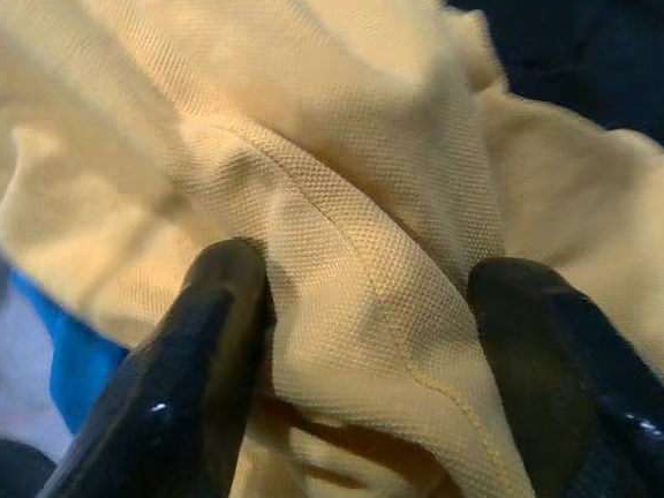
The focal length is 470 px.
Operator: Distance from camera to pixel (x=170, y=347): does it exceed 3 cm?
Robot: Yep.
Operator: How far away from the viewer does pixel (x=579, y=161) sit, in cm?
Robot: 11.8 cm.
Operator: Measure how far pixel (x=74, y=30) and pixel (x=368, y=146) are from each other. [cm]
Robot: 6.9 cm.
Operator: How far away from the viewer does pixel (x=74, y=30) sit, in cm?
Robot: 9.8 cm.
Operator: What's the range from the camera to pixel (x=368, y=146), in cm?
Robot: 8.5 cm.
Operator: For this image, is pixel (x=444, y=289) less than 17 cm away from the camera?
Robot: Yep.
